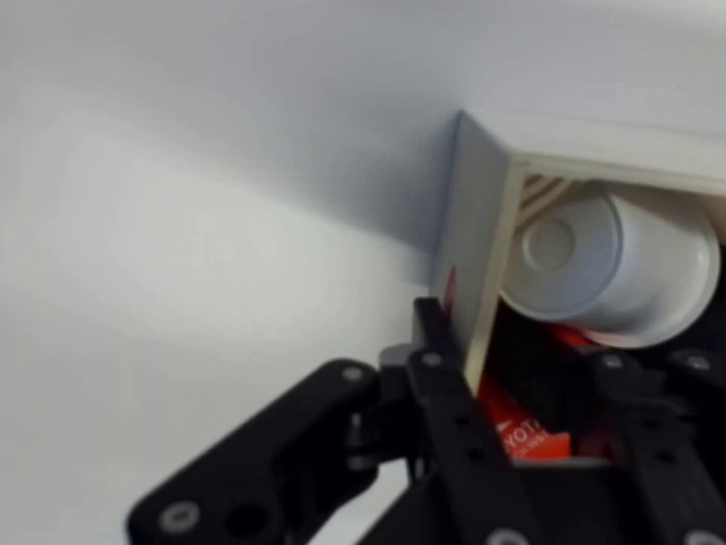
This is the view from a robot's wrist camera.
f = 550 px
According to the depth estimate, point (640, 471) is 3 inches from the camera.
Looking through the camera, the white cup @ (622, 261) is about 5 inches away.
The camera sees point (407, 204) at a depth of 7 inches.
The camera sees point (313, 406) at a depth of 4 inches.
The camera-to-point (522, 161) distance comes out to 4 inches.
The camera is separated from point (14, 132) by 6 inches.
